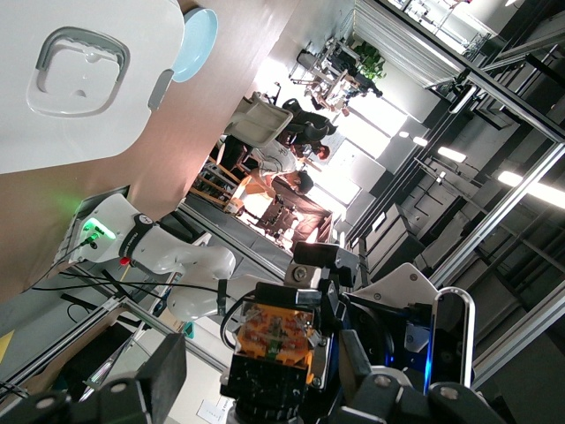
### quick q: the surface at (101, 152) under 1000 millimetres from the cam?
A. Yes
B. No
A

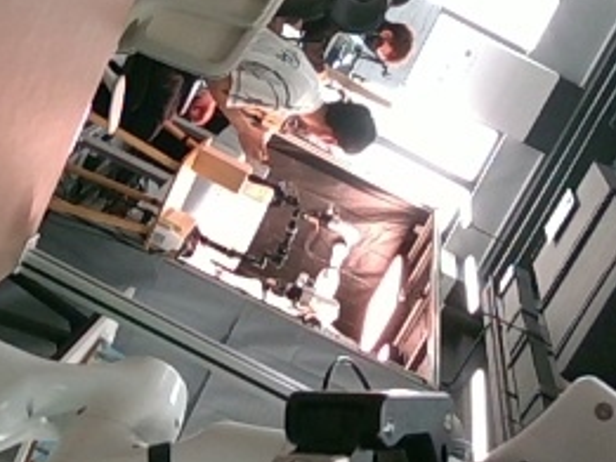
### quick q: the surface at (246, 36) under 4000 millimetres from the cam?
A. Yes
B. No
A

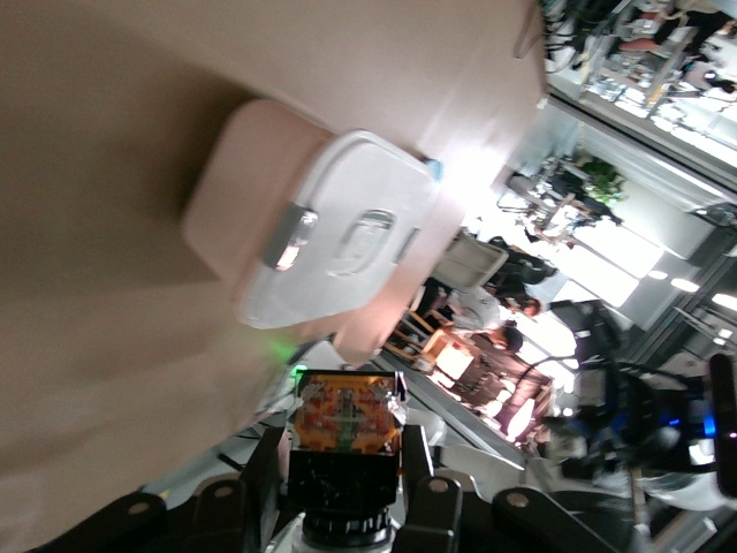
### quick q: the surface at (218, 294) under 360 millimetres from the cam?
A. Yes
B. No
B

